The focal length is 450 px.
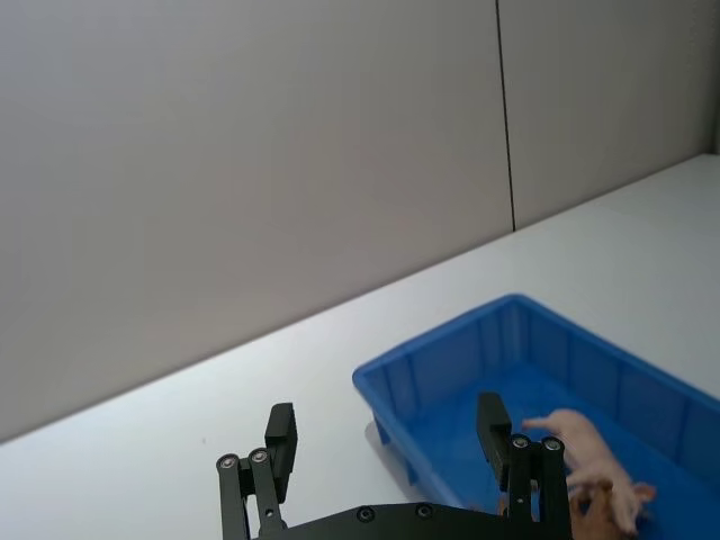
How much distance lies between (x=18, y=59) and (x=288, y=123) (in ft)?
0.807

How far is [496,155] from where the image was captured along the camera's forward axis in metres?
0.627

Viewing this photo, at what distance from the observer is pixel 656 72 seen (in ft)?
2.265

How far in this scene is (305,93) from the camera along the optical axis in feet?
1.620

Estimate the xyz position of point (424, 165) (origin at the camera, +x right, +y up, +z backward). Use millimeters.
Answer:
(83, 128, -585)

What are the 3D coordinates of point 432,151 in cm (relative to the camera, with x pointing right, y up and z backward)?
(9.3, 14.7, -58.3)

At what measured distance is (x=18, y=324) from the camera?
45.0cm

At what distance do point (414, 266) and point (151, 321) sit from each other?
0.346 metres

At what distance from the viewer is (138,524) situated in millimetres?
352

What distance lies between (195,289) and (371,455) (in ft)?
0.921

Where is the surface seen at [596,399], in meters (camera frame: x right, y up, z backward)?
(0.185, -0.108, -0.346)

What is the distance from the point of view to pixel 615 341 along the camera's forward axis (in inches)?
16.68

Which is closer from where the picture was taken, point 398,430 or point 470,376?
point 398,430

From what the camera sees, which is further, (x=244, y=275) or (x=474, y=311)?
(x=244, y=275)

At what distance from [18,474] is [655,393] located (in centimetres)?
55.5

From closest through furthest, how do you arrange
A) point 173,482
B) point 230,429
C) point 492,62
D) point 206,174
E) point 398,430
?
point 398,430 < point 173,482 < point 230,429 < point 206,174 < point 492,62

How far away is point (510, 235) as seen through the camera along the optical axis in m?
0.668

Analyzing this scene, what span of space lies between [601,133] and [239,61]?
554 mm

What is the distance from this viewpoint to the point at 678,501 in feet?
0.913

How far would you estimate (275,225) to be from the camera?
0.529 metres

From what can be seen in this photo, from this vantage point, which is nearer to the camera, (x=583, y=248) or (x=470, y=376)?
(x=470, y=376)

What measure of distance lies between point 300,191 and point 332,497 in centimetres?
33.0

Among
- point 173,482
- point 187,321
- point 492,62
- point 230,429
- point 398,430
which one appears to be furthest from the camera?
point 492,62
